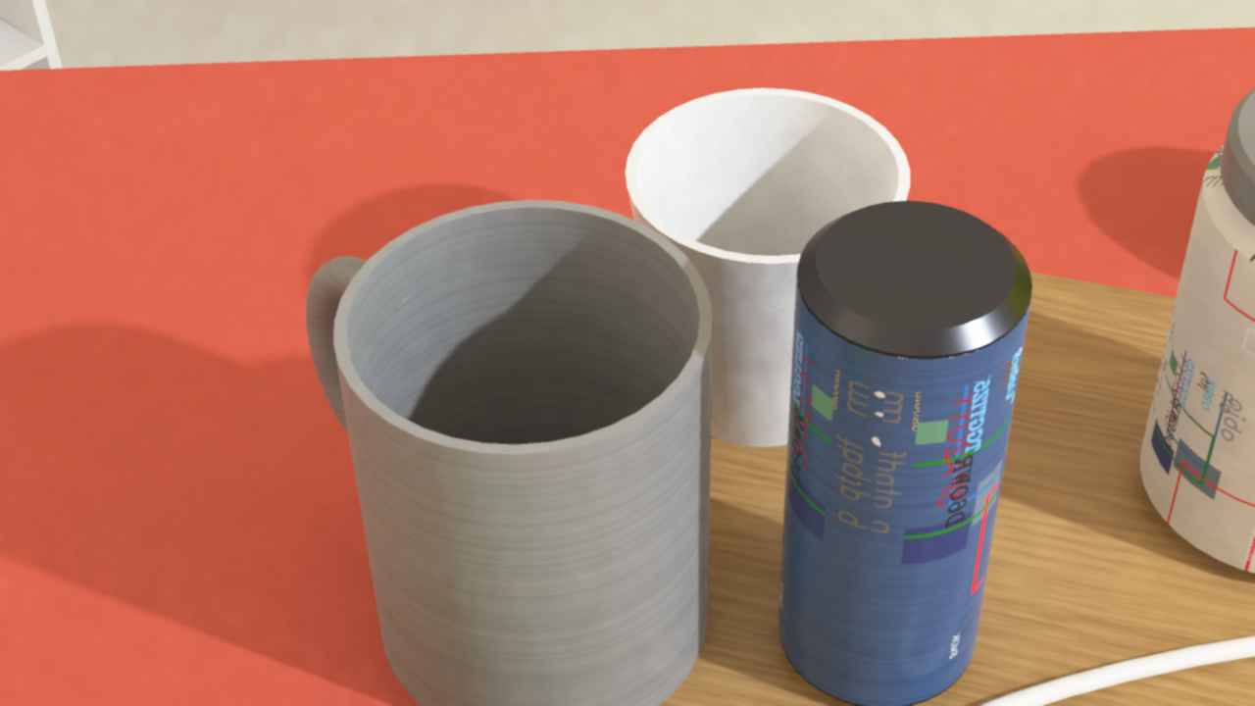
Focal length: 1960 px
Let me check the distance from the mug at (x=531, y=525) to point (x=527, y=190). Reply in plain English.
The segment joining the mug at (x=531, y=525) and point (x=527, y=190) has a length of 9.8 inches.

Where along the depth axis is the cup at (x=760, y=205), counting from the camera? Reply in plain English.
Measured from the camera, the cup at (x=760, y=205) is 23.6 inches away.

Point (x=54, y=451) nearer to the lens than the mug at (x=531, y=525)?
nope

What is the distance between the camera and point (x=301, y=248)? Reply in plain English.
As far as I can tell, point (x=301, y=248) is 26.0 inches from the camera.

When you look at this picture and think about how far things are from the camera, which would you say is nearer, point (x=427, y=232) or point (x=971, y=342)? Reply in plain English.
Comparing point (x=427, y=232) and point (x=971, y=342), the smaller distance from the camera belongs to point (x=971, y=342).

closer one? point (x=527, y=190) / the can at (x=896, y=446)
Reply in plain English.
Measured from the camera, the closer of point (x=527, y=190) and the can at (x=896, y=446) is the can at (x=896, y=446).

Estimate depth: point (x=534, y=399). Reply in plain English.
The range from the camera to point (x=534, y=399) is 21.5 inches.

